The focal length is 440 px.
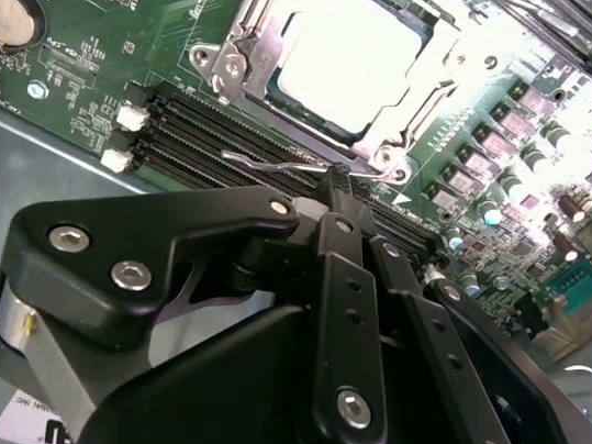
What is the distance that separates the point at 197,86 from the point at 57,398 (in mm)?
132

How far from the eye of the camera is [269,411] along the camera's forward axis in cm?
6.4

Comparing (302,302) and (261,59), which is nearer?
(302,302)

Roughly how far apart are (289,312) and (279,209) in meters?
0.03

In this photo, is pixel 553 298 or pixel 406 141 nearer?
pixel 406 141

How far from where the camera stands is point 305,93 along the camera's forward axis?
165 millimetres

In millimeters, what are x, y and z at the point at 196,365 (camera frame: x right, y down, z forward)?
(-15, 22, 66)

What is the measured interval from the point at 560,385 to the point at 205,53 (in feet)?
0.66

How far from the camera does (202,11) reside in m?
0.16

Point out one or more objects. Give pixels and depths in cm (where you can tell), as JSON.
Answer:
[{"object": "cpu", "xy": [347, 57], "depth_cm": 15.7}, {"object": "thin wire lever", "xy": [276, 167]}]

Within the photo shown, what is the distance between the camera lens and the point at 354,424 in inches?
2.36

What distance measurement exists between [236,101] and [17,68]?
8.8 centimetres

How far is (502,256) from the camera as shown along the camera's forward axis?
21.1 centimetres

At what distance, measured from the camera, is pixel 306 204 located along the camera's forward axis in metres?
0.13

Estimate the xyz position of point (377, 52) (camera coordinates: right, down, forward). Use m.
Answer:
(0.029, -0.061, 0.155)

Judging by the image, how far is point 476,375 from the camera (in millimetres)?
81

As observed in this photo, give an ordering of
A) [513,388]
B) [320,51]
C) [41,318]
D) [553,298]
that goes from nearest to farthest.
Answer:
[41,318], [513,388], [320,51], [553,298]

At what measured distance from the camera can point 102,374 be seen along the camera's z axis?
0.07 metres
